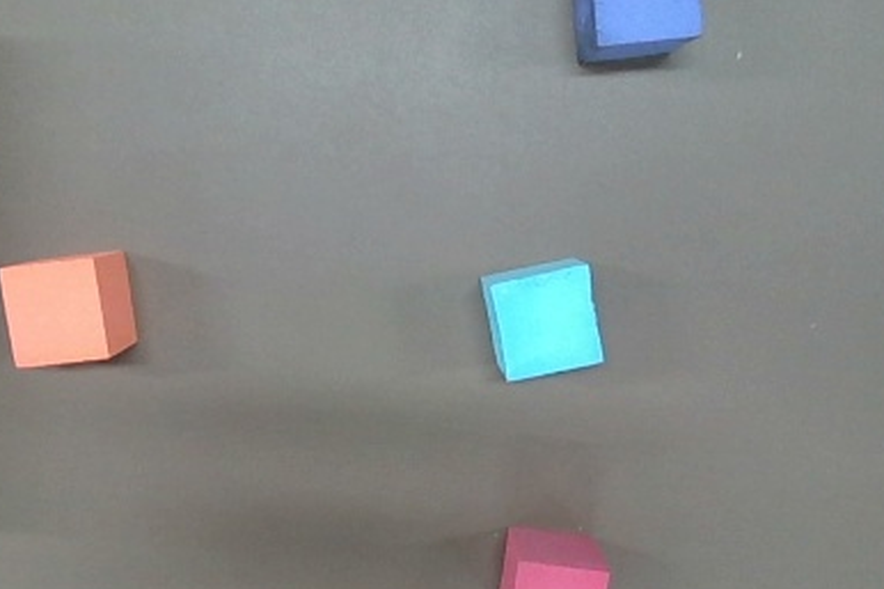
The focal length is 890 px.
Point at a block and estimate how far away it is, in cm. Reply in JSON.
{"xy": [539, 305], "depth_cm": 52.2}
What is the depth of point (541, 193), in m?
0.568
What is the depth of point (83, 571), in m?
0.635
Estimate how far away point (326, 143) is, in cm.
56.7
